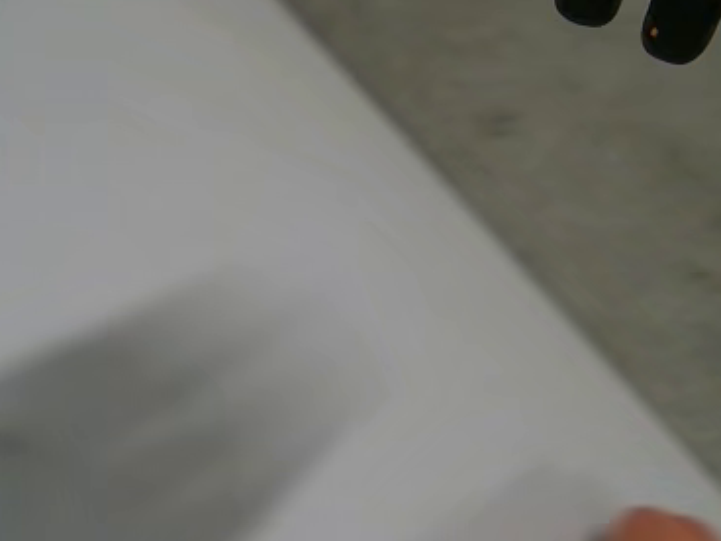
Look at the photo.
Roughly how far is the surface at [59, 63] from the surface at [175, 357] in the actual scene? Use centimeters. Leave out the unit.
17.1
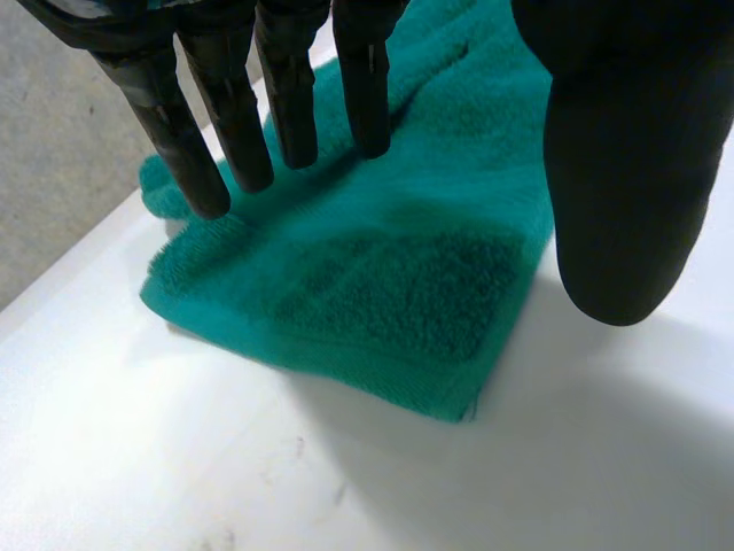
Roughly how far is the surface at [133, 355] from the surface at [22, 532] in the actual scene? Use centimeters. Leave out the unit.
8.9
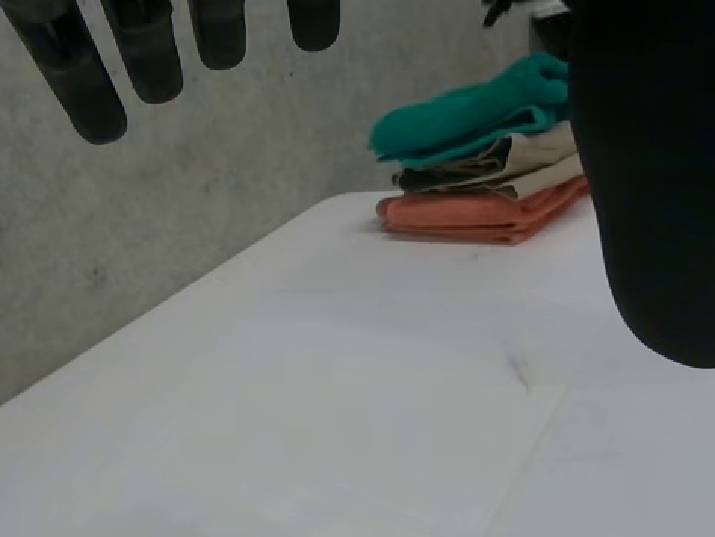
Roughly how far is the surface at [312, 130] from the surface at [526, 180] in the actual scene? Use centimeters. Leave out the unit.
48.5
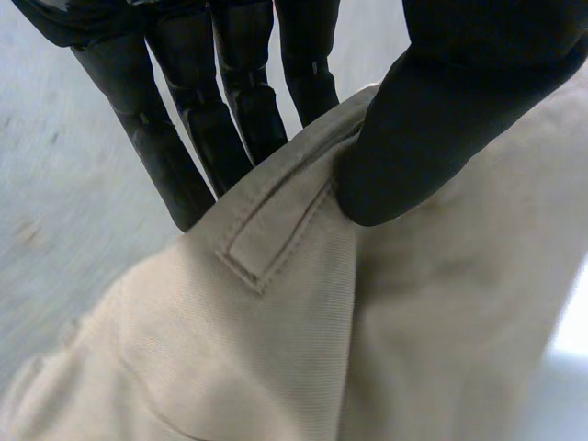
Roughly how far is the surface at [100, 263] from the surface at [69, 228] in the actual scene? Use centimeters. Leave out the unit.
6.5
